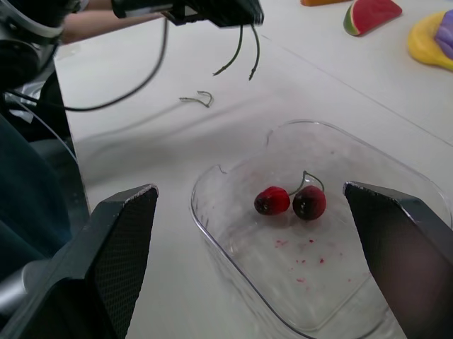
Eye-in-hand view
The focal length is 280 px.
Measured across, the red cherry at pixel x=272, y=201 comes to 33 mm.
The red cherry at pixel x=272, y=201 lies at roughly 260 mm from the camera.
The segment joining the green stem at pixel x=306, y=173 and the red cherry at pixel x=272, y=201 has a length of 58 mm.
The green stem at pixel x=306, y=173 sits 293 mm from the camera.
